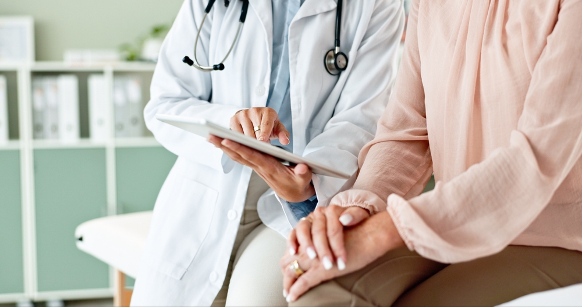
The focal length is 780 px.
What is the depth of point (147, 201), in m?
3.714
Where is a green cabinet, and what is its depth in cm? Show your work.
Position in the image: (66, 212)
Endpoints: (67, 289), (69, 150)
Size in the image = √((69 − 67)² + (289 − 150)²) = 139 px
True size ≈ 65.1 cm
Distance = focal length × true size ÷ size in the image = 780 × 65.1 ÷ 139 = 365.3 cm
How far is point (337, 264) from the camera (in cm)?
141.8
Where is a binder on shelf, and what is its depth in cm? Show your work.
Position in the image: (98, 107)
Endpoints: (96, 74), (99, 141)
Size in the image = √((99 − 96)² + (141 − 74)²) = 67 px
True size ≈ 31.2 cm
Distance = focal length × true size ÷ size in the image = 780 × 31.2 ÷ 67 = 363.2 cm
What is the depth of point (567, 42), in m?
1.470
